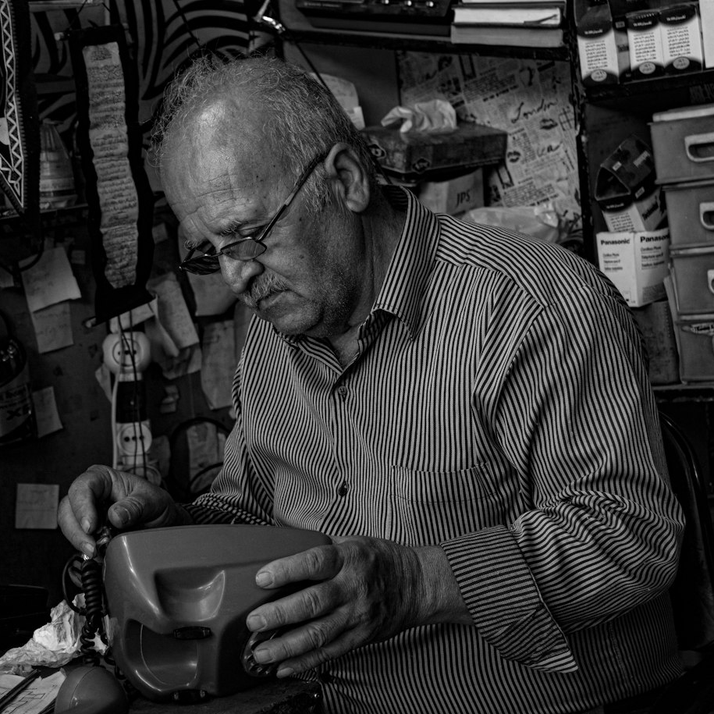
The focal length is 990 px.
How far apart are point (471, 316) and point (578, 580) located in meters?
0.40

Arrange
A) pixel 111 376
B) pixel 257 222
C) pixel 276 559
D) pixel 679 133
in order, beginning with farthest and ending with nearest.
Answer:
pixel 111 376
pixel 679 133
pixel 257 222
pixel 276 559

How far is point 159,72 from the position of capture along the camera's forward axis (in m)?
2.72

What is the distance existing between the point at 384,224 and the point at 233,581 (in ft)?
2.05

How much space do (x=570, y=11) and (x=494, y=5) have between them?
0.70 feet

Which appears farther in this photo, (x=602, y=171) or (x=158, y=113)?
(x=602, y=171)

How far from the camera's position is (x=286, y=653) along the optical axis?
1.14m

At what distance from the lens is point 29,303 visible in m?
2.49

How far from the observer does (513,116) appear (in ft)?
9.52

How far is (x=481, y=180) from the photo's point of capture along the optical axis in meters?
2.95

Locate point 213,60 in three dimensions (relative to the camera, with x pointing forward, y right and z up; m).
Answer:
(1.53, -0.22, 0.46)

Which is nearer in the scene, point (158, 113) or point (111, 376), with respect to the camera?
point (158, 113)

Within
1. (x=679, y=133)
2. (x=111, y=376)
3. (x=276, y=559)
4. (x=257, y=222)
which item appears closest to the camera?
(x=276, y=559)

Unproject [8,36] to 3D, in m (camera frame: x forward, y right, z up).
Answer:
(1.91, -0.67, 0.62)

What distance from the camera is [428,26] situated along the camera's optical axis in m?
2.60

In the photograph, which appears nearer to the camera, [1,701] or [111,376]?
[1,701]

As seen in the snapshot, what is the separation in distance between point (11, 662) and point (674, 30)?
178 cm

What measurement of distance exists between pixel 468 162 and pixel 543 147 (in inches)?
8.8

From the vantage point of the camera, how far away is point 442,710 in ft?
4.64

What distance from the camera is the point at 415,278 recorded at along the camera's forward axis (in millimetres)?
1460

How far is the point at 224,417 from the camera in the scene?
3.03m

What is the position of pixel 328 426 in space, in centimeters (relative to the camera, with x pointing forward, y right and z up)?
(156, -4, -11)

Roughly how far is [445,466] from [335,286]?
306mm
